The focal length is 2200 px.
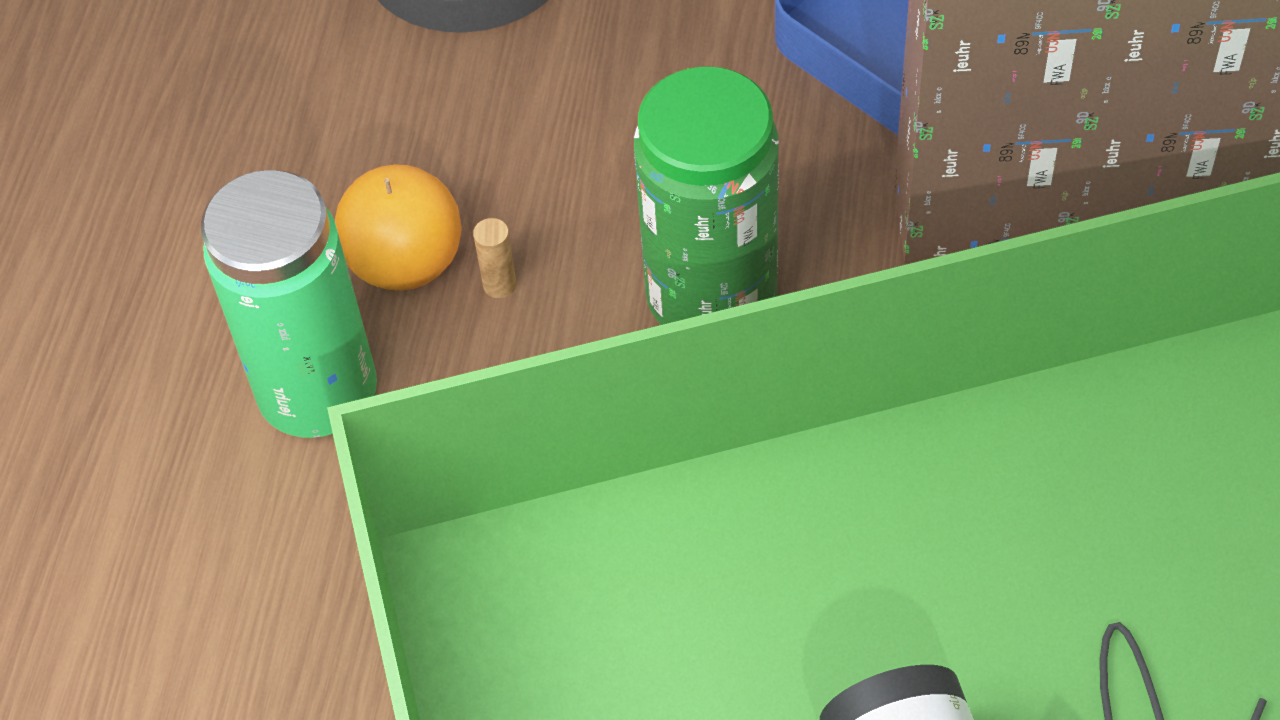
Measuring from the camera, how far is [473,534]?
1092 mm

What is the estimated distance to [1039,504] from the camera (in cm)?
108.6

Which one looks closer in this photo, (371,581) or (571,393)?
(371,581)

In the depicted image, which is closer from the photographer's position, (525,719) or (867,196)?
(525,719)

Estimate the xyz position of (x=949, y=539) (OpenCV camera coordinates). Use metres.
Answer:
(0.151, 0.088, 1.078)

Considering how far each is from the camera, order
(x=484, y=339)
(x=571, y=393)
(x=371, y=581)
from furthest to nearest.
1. (x=484, y=339)
2. (x=571, y=393)
3. (x=371, y=581)

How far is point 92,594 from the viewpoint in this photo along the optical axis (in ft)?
3.568

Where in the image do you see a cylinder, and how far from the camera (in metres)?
(495, 257), 1.143 metres

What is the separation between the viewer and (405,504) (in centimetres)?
107.4

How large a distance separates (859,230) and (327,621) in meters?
0.354

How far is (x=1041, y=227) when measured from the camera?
3.773 feet

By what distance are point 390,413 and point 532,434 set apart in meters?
0.079

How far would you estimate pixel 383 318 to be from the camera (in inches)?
46.07

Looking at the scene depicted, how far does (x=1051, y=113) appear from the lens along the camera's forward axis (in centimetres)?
107.2

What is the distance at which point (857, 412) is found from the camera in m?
1.115

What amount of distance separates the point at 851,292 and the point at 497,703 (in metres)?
0.256

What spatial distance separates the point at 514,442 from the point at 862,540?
178 millimetres

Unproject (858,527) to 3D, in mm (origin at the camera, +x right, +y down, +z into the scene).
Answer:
(108, 82, 1084)
